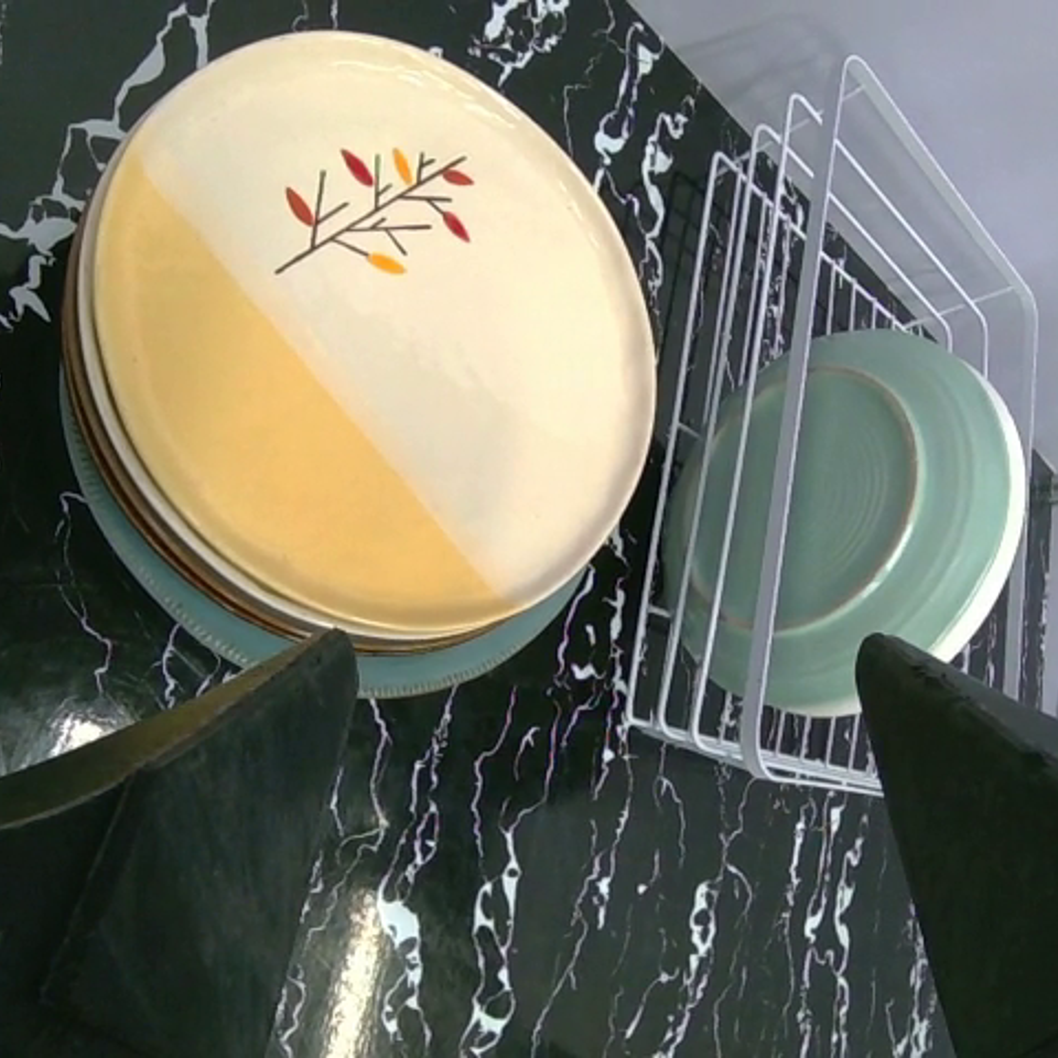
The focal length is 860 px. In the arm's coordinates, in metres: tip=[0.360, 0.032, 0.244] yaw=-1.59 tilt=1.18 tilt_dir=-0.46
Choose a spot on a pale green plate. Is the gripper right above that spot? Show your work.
Pale green plate: at (911, 463)
Where the gripper would land: (192, 642)
Error right in the picture ≈ 0.247 m
Error up in the picture ≈ 0.082 m
Picture right, in the arm's axes = (cos(yaw), sin(yaw)) = (cos(-1.59), sin(-1.59)) = (-0.019, -1.000)
Picture up, in the arm's axes = (-sin(yaw), cos(yaw)) = (1.000, -0.019)
Move = error right · picture right + error up · picture up = 0.247 · (-0.019, -1.000) + 0.082 · (1.000, -0.019) = (0.077, -0.249) m
Target = tip + move = (0.360, 0.032) + (0.077, -0.249) = (0.437, -0.217) m
Distance to move = √(0.077² + (-0.249)²) = 0.261 m
Lined up (within 0.02 m)? 0.261 ≥ 0.02, so no
